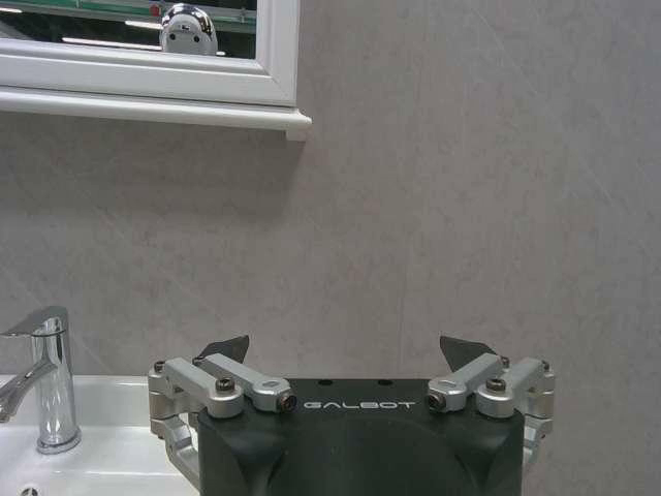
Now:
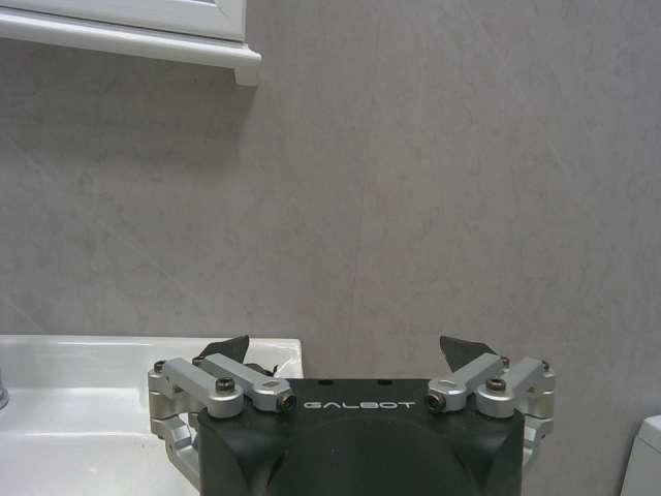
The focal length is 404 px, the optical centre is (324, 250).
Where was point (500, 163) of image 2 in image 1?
[546, 203]
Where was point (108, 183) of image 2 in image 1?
[171, 235]
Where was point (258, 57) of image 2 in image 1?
[308, 120]
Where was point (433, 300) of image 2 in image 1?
[481, 341]
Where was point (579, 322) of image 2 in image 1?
[641, 364]
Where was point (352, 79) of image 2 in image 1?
[395, 129]
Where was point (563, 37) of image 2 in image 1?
[606, 77]
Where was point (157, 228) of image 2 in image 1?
[213, 276]
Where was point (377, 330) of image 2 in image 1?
[425, 371]
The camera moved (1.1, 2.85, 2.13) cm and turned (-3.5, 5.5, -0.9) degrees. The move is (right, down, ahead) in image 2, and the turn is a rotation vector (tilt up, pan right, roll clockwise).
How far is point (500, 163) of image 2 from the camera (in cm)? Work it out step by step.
Match in image 1: (546, 203)
Lens distortion: small
Without the rotation = (546, 203) rotated by (3.5, -5.5, 0.9) degrees = (500, 184)
Shift in y = 184 − 163 = 21 px
Pixels from centre = 184 − 250 = -66 px
Depth = (focal length × move down − pixels from centre × move ahead) / shift = (404 × 2.85 − (-66) × 2.13) / 21 = (1151.4 − (-140.58)) / 21 = 1291.98 / 21 = 61.5 cm
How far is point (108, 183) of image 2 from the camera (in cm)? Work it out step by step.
Match in image 1: (171, 235)
Lens distortion: small
Without the rotation = (171, 235) rotated by (3.5, -5.5, 0.9) degrees = (124, 206)
Shift in y = 206 − 183 = 23 px
Pixels from centre = 206 − 250 = -44 px
Depth = (focal length × move down − pixels from centre × move ahead) / shift = (404 × 2.85 − (-44) × 2.13) / 23 = (1151.4 − (-93.72)) / 23 = 1245.12 / 23 = 54.1 cm
